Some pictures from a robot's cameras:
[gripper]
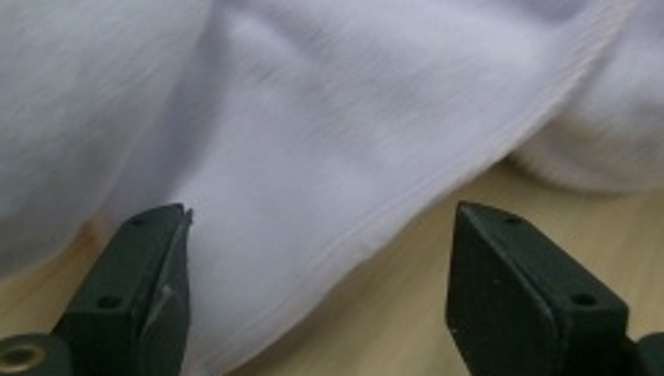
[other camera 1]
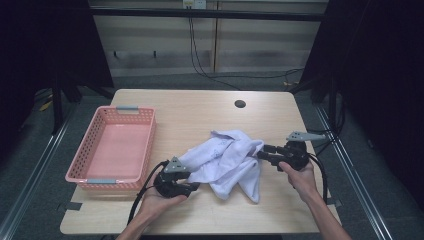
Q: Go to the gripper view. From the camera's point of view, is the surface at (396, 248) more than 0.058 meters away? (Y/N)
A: Y
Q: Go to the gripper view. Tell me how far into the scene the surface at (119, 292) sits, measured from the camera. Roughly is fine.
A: 0.07 meters
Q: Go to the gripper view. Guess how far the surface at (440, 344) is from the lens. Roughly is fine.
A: 0.13 meters
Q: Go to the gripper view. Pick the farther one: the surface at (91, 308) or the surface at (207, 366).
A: the surface at (207, 366)
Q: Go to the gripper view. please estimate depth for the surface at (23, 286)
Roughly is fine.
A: 0.12 meters
